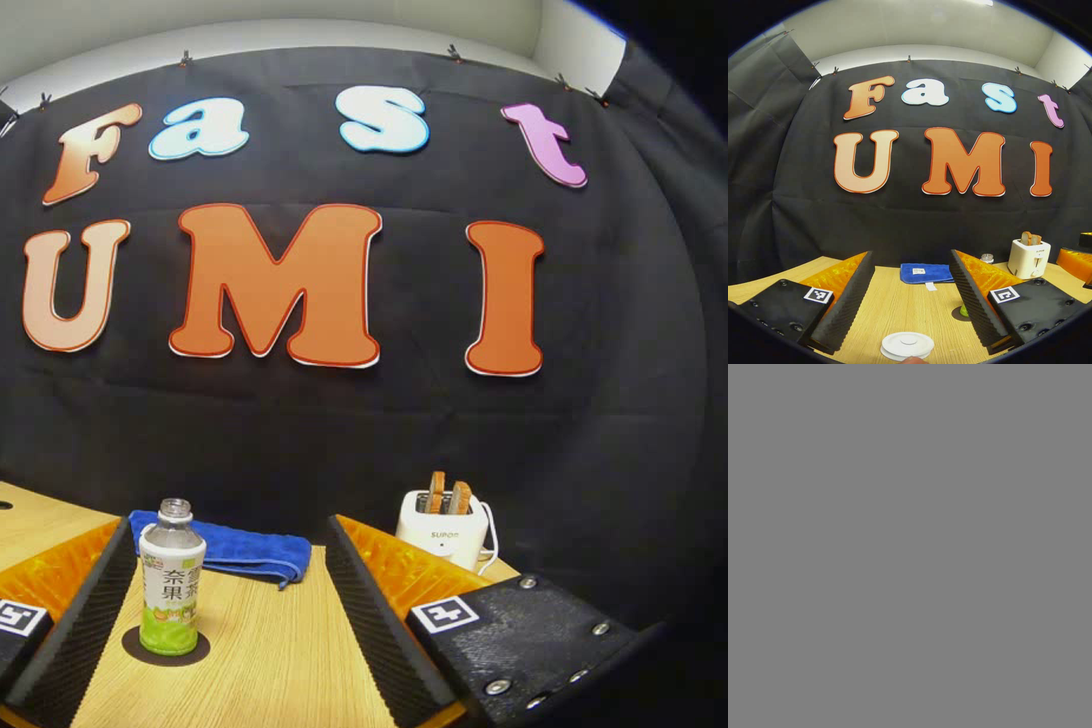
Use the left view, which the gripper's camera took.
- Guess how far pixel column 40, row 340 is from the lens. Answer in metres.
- 0.542 metres.
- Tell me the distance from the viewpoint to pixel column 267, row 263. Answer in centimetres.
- 58.5 centimetres.
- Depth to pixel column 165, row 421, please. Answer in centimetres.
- 55.9 centimetres.
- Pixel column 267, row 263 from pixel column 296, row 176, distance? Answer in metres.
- 0.219 metres.
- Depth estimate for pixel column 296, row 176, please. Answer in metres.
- 0.625 metres.
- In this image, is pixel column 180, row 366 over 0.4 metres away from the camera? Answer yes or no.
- Yes.
